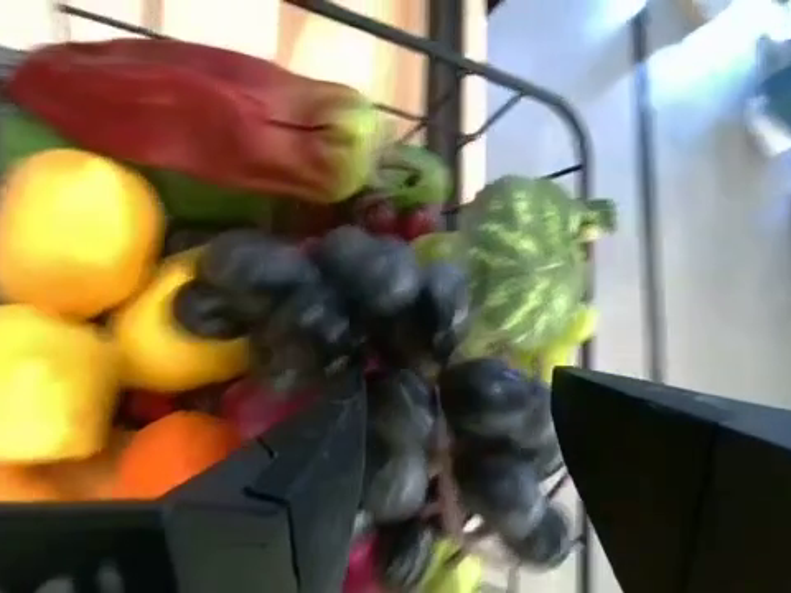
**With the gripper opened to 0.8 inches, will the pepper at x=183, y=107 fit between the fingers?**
No.

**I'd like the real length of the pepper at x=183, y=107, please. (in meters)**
Probably 0.114 meters.

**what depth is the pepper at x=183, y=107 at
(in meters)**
About 0.161 meters.

